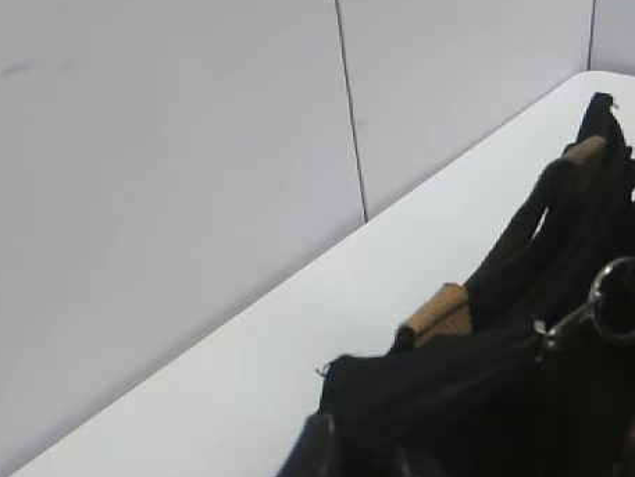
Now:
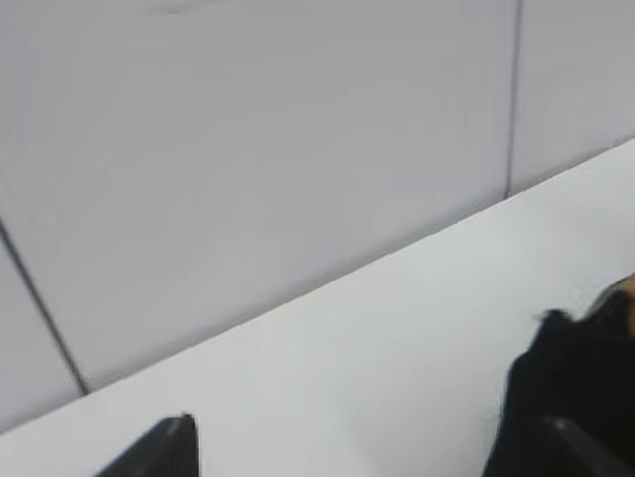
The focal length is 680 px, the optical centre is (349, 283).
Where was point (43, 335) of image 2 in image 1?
out of view
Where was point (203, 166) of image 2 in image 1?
[29, 248]
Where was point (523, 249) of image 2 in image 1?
[386, 271]
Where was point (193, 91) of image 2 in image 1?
[0, 173]
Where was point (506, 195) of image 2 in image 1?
[365, 220]
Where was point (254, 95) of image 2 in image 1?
[72, 166]
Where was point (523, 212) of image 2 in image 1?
[381, 234]
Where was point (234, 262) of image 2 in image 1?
[87, 341]
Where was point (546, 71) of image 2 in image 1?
[376, 96]
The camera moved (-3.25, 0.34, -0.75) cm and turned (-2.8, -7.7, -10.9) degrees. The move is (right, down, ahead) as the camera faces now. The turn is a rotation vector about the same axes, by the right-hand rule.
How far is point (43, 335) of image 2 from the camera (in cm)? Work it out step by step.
In image 1: out of view, so can't triangulate
Depth ≈ 44.5 cm
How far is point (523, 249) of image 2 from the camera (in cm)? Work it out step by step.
In image 1: (386, 271)
Lens distortion: small
Corrected for the turn = (386, 271) rotated by (2.8, 7.7, 10.9) degrees = (483, 254)
Disparity in x = 483 − 523 = -40 px
Pixels from centre = 483 − 349 = 134 px
Depth = (focal length × move right − pixels from centre × move ahead) / disparity = (680 × (-3.25) − 134 × (-0.75)) / (-40) = (-2210 − (-100.5)) / (-40) = -2109.5 / (-40) = 52.7 cm
